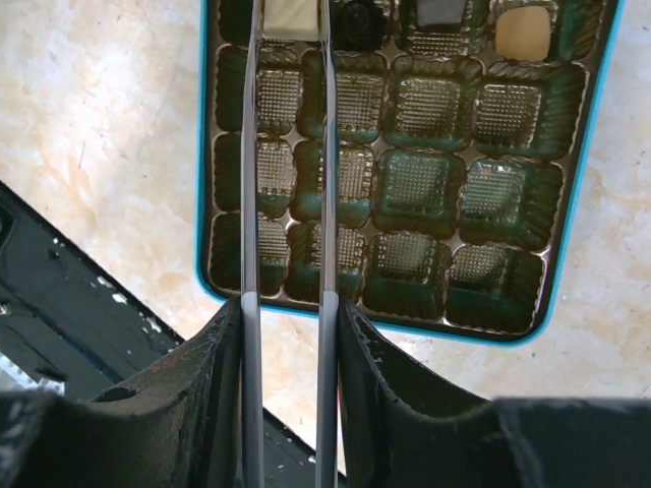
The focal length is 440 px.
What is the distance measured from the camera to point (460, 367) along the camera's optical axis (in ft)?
0.939

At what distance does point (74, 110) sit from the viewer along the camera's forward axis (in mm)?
290

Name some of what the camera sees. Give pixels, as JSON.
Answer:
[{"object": "dark square", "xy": [439, 10]}]

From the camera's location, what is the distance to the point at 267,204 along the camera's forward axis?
0.786 feet

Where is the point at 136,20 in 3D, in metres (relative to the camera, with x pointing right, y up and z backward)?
(-0.119, 0.140, -0.270)

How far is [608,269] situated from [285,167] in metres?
0.195

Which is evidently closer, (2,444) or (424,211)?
(2,444)

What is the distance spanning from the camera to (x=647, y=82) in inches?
9.27

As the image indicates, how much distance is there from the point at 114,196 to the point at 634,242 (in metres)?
0.326

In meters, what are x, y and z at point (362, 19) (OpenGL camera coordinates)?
(0.018, 0.111, -0.219)

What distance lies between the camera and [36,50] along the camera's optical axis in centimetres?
28.5

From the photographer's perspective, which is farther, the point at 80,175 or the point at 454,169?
the point at 80,175

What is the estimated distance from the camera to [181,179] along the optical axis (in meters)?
0.288

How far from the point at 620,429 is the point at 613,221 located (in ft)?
0.859

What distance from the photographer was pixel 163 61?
27.3 centimetres

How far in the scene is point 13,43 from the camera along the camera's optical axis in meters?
0.286

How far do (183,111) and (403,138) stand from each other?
0.462ft

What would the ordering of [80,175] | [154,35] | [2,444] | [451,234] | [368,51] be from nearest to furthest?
1. [2,444]
2. [368,51]
3. [451,234]
4. [154,35]
5. [80,175]
